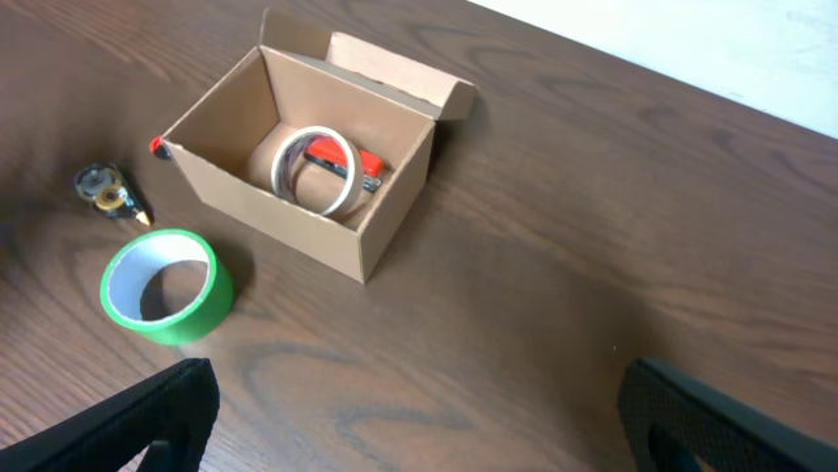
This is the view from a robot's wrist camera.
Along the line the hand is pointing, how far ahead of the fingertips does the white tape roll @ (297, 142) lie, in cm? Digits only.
34.4

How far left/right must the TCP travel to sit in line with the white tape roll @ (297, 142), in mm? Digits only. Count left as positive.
+118

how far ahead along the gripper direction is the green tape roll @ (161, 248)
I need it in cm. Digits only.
26.2

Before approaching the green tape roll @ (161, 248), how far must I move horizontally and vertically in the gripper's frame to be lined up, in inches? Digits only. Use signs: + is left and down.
+8.9, +3.8

